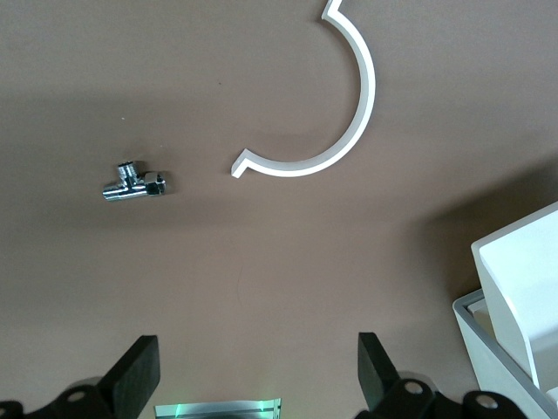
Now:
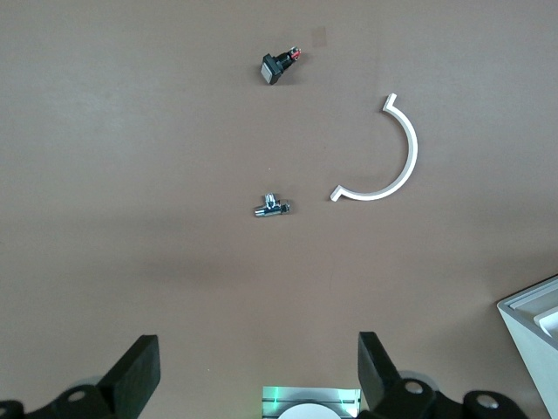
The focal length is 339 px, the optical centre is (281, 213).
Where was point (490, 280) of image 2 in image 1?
[449, 275]
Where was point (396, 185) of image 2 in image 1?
[337, 153]
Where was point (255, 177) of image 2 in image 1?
[98, 133]
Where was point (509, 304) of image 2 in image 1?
[467, 304]
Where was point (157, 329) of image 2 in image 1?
out of view
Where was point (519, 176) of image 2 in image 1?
[513, 141]
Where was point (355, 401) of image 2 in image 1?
[274, 409]
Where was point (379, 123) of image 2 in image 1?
[315, 42]
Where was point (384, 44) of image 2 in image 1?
out of view
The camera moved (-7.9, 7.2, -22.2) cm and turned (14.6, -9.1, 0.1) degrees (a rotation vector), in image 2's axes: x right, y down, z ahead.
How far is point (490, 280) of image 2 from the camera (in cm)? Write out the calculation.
In image 1: (449, 275)
Lens distortion: small
Without the rotation = (449, 275) rotated by (-14.6, 9.1, -0.1) degrees = (543, 383)
Parallax in y = 383 - 280 = 103 px
Pixels from centre = 383 - 213 = 170 px
Depth = (focal length × move down - pixels from centre × move ahead) / parallax = (339 × 7.2 - 170 × (-22.2)) / 103 = (2440.8 - (-3774)) / 103 = 6214.8 / 103 = 60.3 cm
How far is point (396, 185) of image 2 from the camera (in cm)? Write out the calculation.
In image 1: (337, 153)
Lens distortion: small
Without the rotation = (337, 153) rotated by (-14.6, 9.1, -0.1) degrees = (393, 239)
Parallax in y = 239 - 185 = 54 px
Pixels from centre = 239 - 213 = 26 px
Depth = (focal length × move down - pixels from centre × move ahead) / parallax = (339 × 7.2 - 26 × (-22.2)) / 54 = (2440.8 - (-577.2)) / 54 = 3018 / 54 = 55.9 cm
